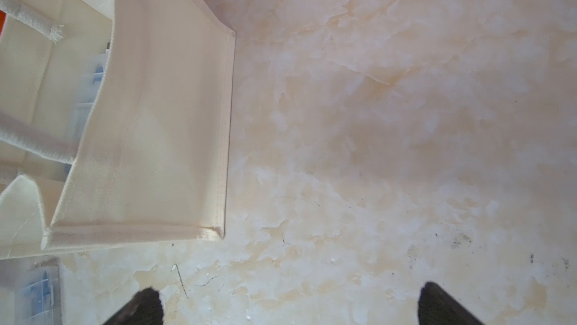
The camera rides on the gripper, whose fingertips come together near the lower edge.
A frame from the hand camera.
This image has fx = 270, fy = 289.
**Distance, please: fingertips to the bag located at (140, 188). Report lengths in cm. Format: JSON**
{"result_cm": 15.9}

